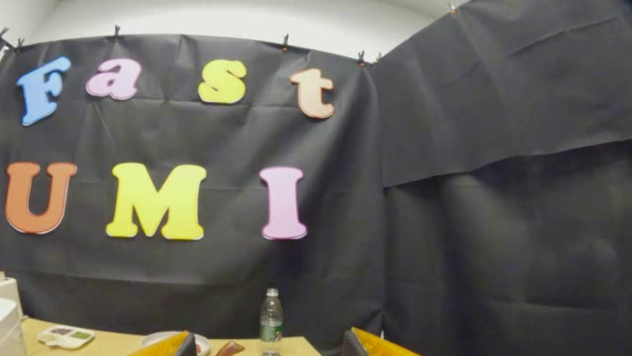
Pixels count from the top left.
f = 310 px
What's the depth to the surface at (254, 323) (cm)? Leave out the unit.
93.8
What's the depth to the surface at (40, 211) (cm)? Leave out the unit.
72.3
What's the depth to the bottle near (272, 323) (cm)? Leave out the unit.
69.1
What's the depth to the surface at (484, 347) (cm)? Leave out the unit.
65.3
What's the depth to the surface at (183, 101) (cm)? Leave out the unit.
106.6
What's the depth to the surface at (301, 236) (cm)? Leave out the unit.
108.8
